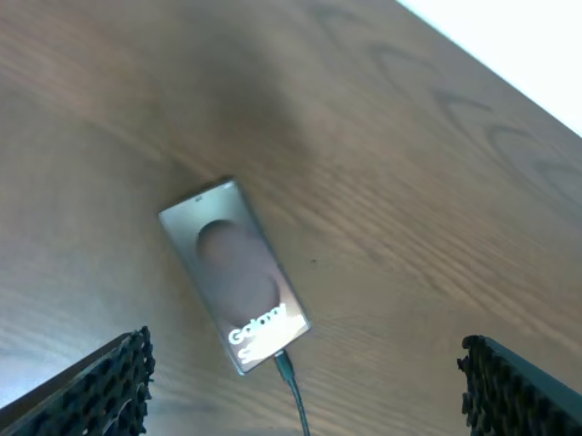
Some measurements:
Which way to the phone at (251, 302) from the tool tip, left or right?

Left.

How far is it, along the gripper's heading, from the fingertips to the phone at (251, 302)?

216 mm.

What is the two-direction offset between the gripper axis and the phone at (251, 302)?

60 mm left and 152 mm down.

